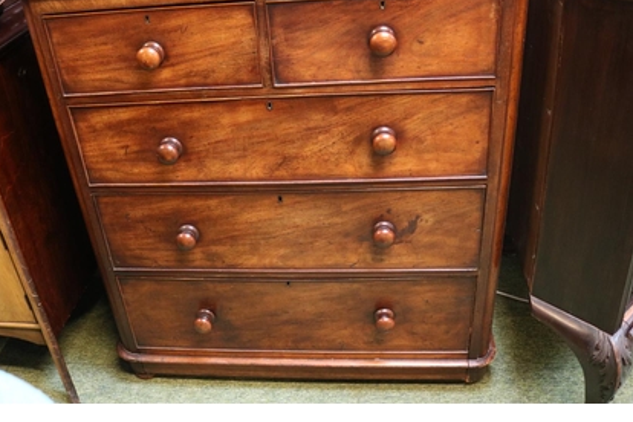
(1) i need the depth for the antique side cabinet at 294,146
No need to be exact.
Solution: About 193 cm
